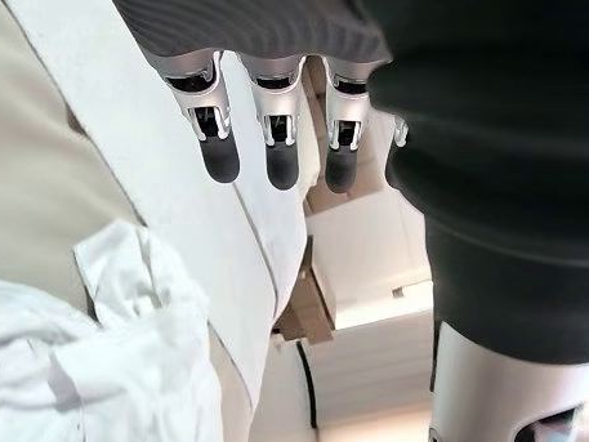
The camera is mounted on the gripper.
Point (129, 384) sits 0.323 meters from the camera.
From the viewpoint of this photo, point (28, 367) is 0.272 meters away.
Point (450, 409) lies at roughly 0.078 meters from the camera.
